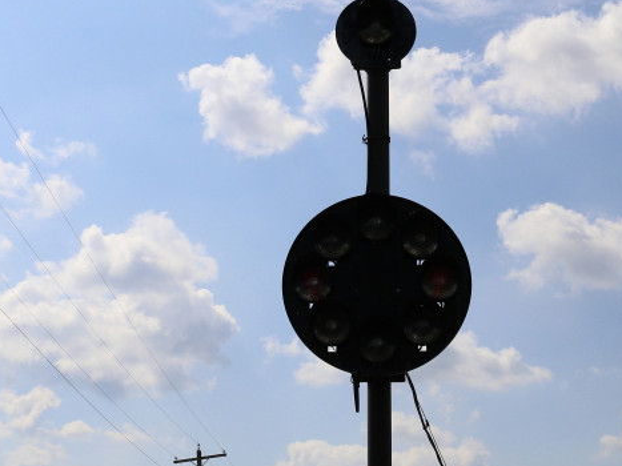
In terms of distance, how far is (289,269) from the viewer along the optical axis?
270 inches

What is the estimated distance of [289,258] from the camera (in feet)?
22.5

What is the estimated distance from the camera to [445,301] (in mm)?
6630

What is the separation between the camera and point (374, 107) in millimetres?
7916
